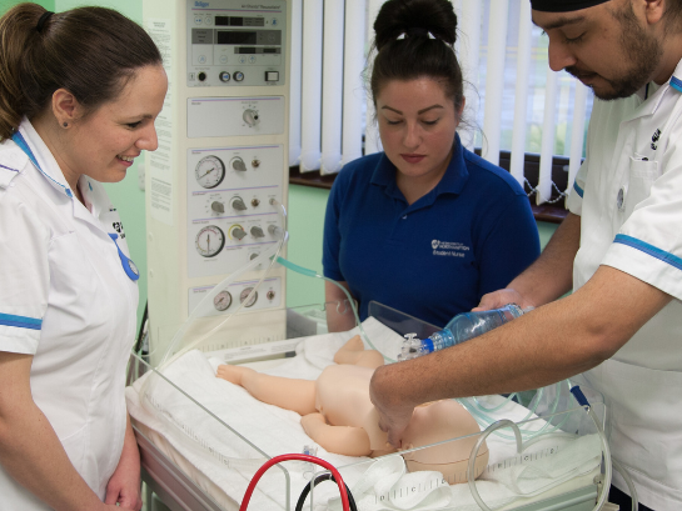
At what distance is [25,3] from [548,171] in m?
1.48

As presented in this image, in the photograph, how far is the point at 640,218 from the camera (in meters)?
1.07

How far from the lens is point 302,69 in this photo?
2.94 m

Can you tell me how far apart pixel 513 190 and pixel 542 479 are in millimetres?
808

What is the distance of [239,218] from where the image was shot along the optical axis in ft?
5.80

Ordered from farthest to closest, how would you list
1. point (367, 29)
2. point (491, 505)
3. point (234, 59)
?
1. point (367, 29)
2. point (234, 59)
3. point (491, 505)

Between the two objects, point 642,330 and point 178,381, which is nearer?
point 642,330

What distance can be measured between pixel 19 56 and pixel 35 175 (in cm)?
18

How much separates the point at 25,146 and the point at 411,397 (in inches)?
26.8

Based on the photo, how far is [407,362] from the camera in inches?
47.7

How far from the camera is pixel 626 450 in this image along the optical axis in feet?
4.43

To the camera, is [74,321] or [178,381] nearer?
[74,321]

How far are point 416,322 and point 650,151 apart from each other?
63cm

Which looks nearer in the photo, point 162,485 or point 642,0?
point 642,0

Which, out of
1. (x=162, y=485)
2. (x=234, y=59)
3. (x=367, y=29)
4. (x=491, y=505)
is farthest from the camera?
(x=367, y=29)

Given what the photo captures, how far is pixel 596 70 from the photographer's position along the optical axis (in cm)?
127

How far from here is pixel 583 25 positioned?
1218 mm

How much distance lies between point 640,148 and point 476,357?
1.56ft

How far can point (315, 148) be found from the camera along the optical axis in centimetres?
297

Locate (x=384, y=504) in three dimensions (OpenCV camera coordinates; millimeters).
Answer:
(58, 331, 1080)

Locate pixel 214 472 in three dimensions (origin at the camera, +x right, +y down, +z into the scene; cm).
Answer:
(-19, 33, 122)

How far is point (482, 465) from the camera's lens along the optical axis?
1188 mm

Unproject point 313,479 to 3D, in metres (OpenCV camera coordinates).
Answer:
(-0.03, 0.27, 0.98)
